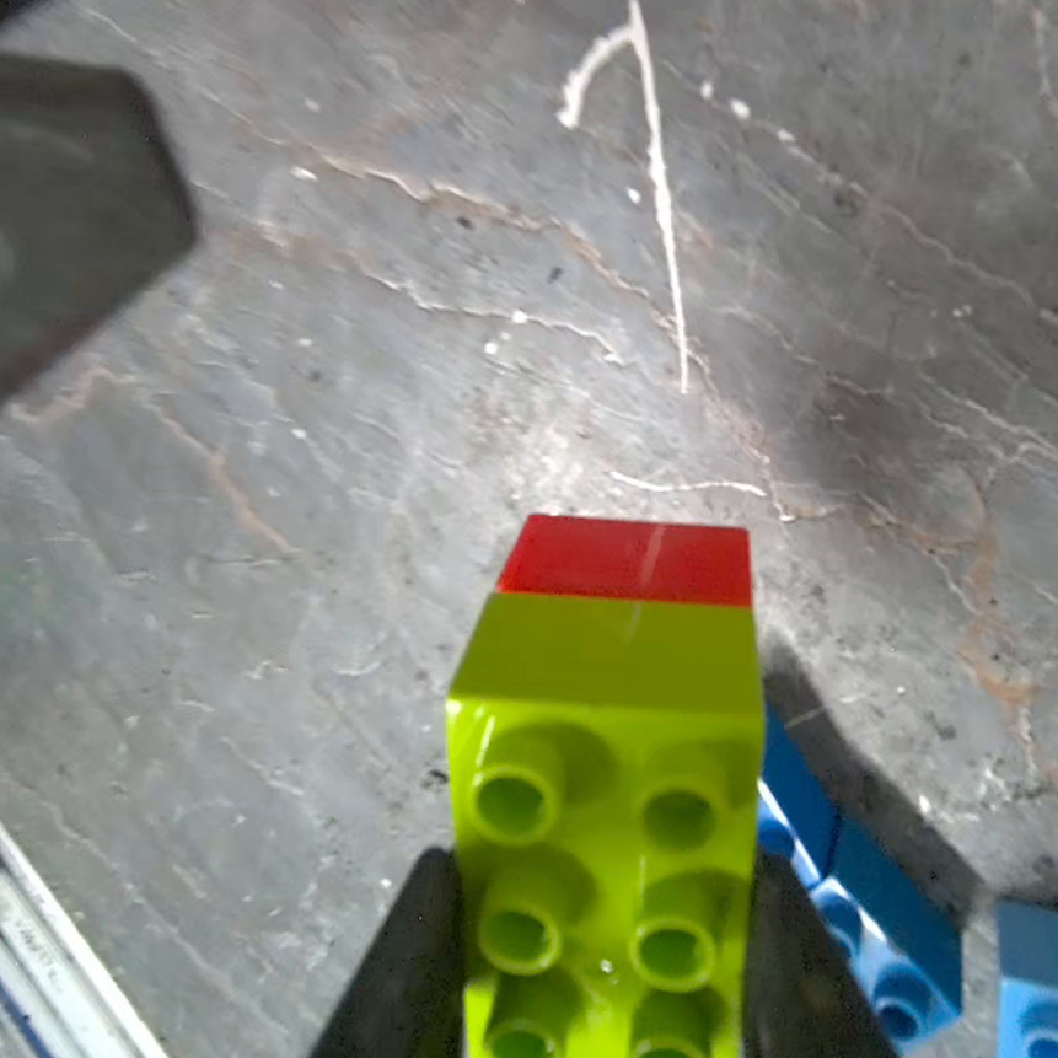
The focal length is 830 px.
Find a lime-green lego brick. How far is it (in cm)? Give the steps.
Position in the image: (607, 731)
Opposite edges: (462, 874), (751, 874)
Size in the image = 751 − 462 = 289 px
Real size ≈ 3.0 cm
Distance = focal length × real size / size in the image = 830 × 3.0 / 289 = 8.6 cm
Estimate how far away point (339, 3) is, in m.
0.179
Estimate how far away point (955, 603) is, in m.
0.155
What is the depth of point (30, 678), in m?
0.272
